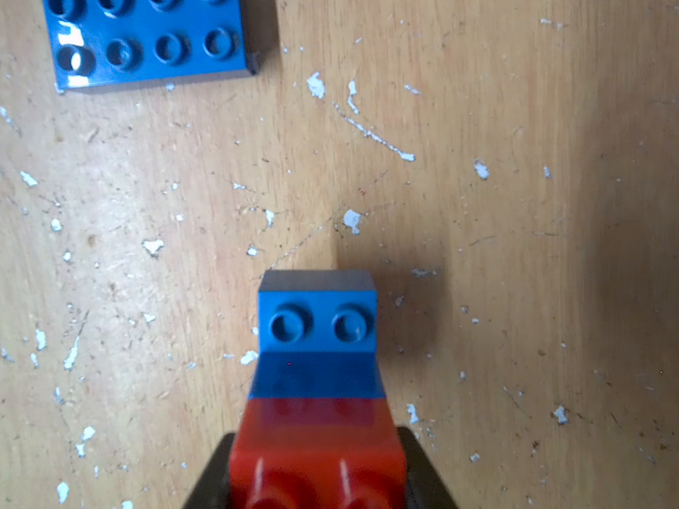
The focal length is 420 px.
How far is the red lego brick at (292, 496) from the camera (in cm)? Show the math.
Actual span ≈ 3.1 cm
Edge pixels: (231, 496), (404, 496)
Span in the image = 404 - 231 = 173 px
Depth = focal length × actual span / span in the image = 420 × 3.1 / 173 = 7.5 cm
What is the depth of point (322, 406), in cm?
8.8
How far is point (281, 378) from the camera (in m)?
0.098
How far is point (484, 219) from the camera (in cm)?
16.3
